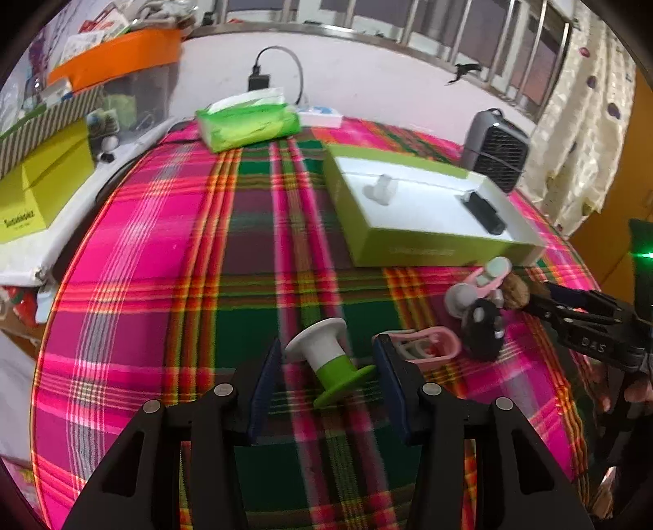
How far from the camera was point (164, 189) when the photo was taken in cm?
20.5

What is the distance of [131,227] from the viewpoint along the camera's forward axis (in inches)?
6.57

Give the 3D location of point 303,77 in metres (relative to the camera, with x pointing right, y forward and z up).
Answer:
(-0.052, 0.422, 0.440)

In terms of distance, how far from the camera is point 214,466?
1.73 inches

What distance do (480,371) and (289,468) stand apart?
13.0 centimetres

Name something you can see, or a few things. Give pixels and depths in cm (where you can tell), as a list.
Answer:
- charger (259, 80): 31.5 cm
- orange-lidded bin (118, 61)
- green tissue pack (249, 122): 27.9 cm
- white-and-green spool (327, 359): 10.8 cm
- pink clip (425, 347): 12.9 cm

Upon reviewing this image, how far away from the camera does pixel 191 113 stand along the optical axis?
432 mm

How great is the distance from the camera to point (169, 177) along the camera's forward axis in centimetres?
22.1

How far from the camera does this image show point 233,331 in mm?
131

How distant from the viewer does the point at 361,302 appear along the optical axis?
15.8 cm

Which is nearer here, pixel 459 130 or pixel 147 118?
pixel 147 118

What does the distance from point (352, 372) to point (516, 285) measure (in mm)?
159

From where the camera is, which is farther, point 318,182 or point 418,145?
point 418,145

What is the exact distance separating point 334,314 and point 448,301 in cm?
8.1

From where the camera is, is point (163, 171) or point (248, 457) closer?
point (248, 457)

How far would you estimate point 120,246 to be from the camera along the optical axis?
0.152m

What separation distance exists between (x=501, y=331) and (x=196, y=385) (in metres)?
0.192

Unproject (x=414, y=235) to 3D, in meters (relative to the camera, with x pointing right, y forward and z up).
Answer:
(0.058, 0.158, 0.027)
